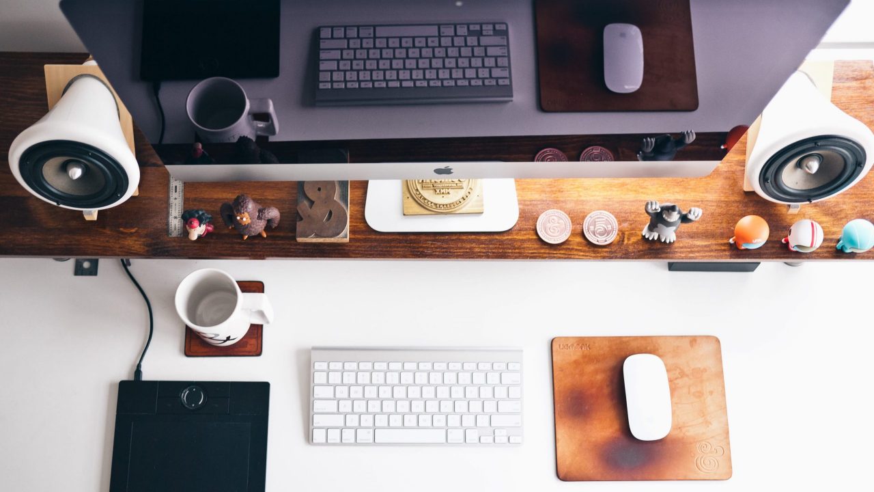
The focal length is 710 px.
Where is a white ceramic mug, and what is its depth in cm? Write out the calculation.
Location: (219, 307)
Edges: (175, 292), (269, 322)
Size in pixels = √((269 − 175)² + (322 − 292)²) = 99 px
Actual size ≈ 12.6 cm
Depth = focal length × actual size / size in pixels = 710 × 12.6 / 99 = 90.4 cm
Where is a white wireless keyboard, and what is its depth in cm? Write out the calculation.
Location: (416, 395)
Edges: (309, 395), (521, 395)
Size in pixels = 521 − 309 = 212 px
Actual size ≈ 27.9 cm
Depth = focal length × actual size / size in pixels = 710 × 27.9 / 212 = 93.4 cm
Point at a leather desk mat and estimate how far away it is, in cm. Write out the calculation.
Location: (606, 411)
Edges: (556, 401), (727, 420)
Size in pixels = √((727 − 556)² + (420 − 401)²) = 172 px
Actual size ≈ 22.4 cm
Depth = focal length × actual size / size in pixels = 710 × 22.4 / 172 = 92.5 cm
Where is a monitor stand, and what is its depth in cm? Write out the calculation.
Location: (487, 221)
Edges: (364, 210), (518, 210)
Size in pixels = 518 − 364 = 154 px
Actual size ≈ 19.6 cm
Depth = focal length × actual size / size in pixels = 710 × 19.6 / 154 = 90.4 cm
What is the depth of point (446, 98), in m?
0.738
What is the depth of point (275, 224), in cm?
88.9
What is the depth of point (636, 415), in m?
0.902
